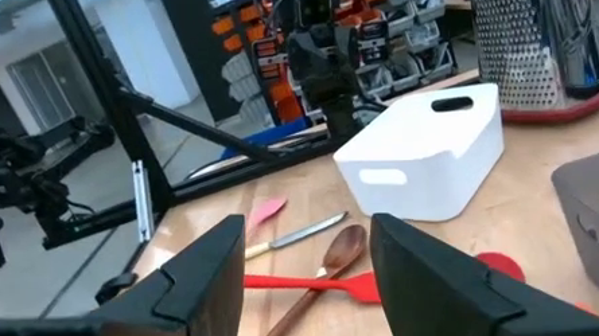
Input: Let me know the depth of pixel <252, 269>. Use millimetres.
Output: ~526 mm.
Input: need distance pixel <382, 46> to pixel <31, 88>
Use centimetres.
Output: ~516.2 cm.
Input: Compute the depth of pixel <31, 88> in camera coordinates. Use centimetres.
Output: ~464.1 cm.
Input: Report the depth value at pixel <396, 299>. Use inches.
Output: ~3.6 in.
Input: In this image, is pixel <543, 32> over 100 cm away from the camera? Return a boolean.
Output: False
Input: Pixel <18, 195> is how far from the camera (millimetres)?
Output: ~794 mm.
